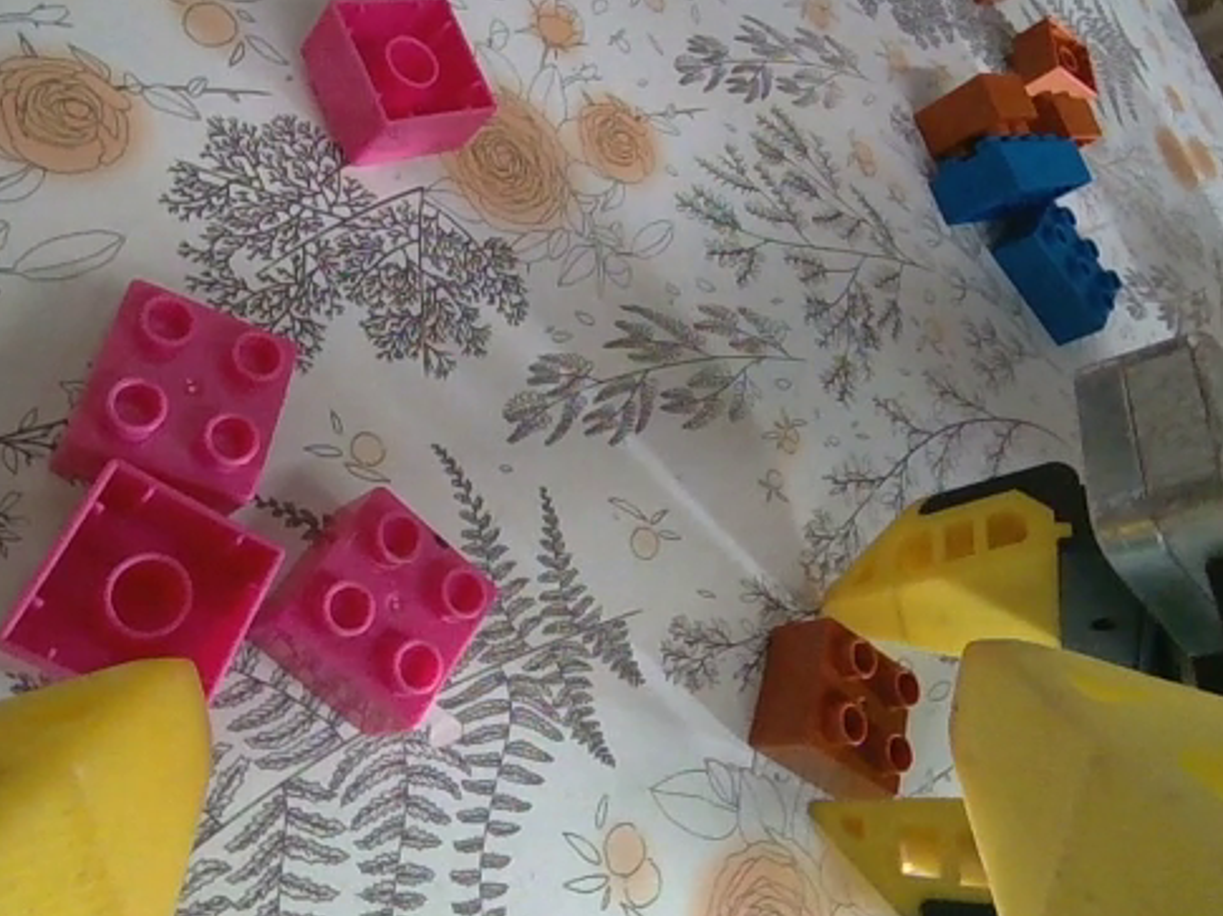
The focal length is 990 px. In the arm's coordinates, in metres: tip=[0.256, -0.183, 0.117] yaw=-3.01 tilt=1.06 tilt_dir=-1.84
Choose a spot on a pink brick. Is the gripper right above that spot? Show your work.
Pink brick: at (376, 614)
Spot straight below the gripper: (242, 770)
Gap right in the picture ~ 0.014 m
Gap up in the picture ~ 0.025 m
Picture right, in the arm's axes = (cos(yaw), sin(yaw)) = (cos(-3.01), sin(-3.01)) = (-0.991, -0.131)
Picture up, in the arm's axes = (-sin(yaw), cos(yaw)) = (0.131, -0.991)
Move = gap right * picture right + gap up * picture up = 0.014 * (-0.991, -0.131) + 0.025 * (0.131, -0.991) = (-0.011, -0.027) m
Target = tip + move = (0.256, -0.183) + (-0.011, -0.027) = (0.245, -0.210) m
Distance to move = sqrt((-0.011)**2 + (-0.027)**2) = 0.029 m
Lined up (within 0.02 m)? 0.029 >= 0.02, so no
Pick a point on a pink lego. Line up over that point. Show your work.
Pink lego: at (397, 84)
Spot straight below the gripper: (242, 770)
Gap right in the picture ~ 0.007 m
Gap up in the picture ~ 0.139 m
Picture right, in the arm's axes = (cos(yaw), sin(yaw)) = (cos(-3.01), sin(-3.01)) = (-0.991, -0.131)
Picture up, in the arm's axes = (-sin(yaw), cos(yaw)) = (0.131, -0.991)
Move = gap right * picture right + gap up * picture up = 0.007 * (-0.991, -0.131) + 0.139 * (0.131, -0.991) = (0.011, -0.139) m
Target = tip + move = (0.256, -0.183) + (0.011, -0.139) = (0.267, -0.322) m
Distance to move = sqrt(0.011**2 + (-0.139)**2) = 0.139 m
Lined up before moving (within 0.02 m)? 0.139 >= 0.02, so no
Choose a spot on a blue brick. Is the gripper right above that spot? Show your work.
Blue brick: at (1052, 268)
Spot straight below the gripper: (242, 770)
Gap right in the picture ~ 0.278 m
Gap up in the picture ~ 0.182 m
Picture right, in the arm's axes = (cos(yaw), sin(yaw)) = (cos(-3.01), sin(-3.01)) = (-0.991, -0.131)
Picture up, in the arm's axes = (-sin(yaw), cos(yaw)) = (0.131, -0.991)
Move = gap right * picture right + gap up * picture up = 0.278 * (-0.991, -0.131) + 0.182 * (0.131, -0.991) = (-0.252, -0.217) m
Target = tip + move = (0.256, -0.183) + (-0.252, -0.217) = (0.004, -0.400) m
Distance to move = sqrt((-0.252)**2 + (-0.217)**2) = 0.333 m
Lined up (within 0.02 m)? 0.333 >= 0.02, so no
